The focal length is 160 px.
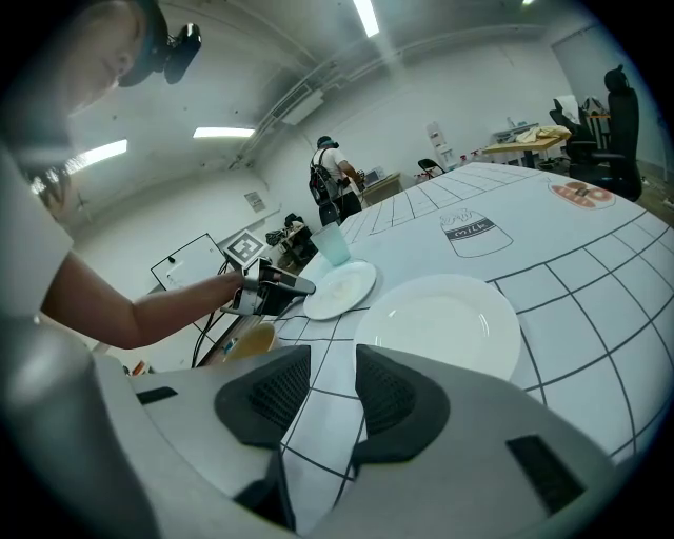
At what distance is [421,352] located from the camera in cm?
12.2

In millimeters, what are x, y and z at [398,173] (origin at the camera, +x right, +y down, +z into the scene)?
(1194, -1752, 2602)

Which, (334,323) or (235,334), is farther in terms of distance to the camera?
(235,334)

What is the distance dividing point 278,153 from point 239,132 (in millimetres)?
1710

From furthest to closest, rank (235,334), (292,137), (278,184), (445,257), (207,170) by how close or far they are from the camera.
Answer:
(278,184) → (292,137) → (207,170) → (235,334) → (445,257)

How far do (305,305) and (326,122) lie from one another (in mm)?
4255

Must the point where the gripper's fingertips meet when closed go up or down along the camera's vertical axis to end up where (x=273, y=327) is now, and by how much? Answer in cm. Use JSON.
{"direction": "down", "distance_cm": 3.6}

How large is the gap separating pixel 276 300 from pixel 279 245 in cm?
405.2

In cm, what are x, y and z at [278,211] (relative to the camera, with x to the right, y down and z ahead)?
(-169.7, -169.2, 452.3)

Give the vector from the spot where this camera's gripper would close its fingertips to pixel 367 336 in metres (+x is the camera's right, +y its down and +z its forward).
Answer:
(0.043, 0.025, 0.061)

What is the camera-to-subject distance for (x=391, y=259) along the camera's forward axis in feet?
0.970

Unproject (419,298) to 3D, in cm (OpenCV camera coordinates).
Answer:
(10.0, 3.7, 17.3)

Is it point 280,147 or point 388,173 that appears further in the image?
point 280,147

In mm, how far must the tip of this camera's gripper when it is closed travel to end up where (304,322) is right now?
180

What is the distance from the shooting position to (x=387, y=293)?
8.02 inches

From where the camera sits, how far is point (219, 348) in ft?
7.252

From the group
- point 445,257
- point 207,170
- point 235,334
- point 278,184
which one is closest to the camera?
point 445,257

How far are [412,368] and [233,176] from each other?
4966 millimetres

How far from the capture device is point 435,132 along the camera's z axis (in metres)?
2.225

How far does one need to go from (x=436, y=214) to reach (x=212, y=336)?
3.349 m

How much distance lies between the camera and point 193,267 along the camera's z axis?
2.225 m

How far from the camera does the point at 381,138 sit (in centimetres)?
272.7

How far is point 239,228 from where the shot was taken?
10.860 feet

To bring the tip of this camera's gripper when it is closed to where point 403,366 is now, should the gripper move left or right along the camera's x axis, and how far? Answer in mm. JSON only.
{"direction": "right", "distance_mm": 41}

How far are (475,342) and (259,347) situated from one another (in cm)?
28.8

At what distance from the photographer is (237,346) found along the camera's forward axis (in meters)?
0.227
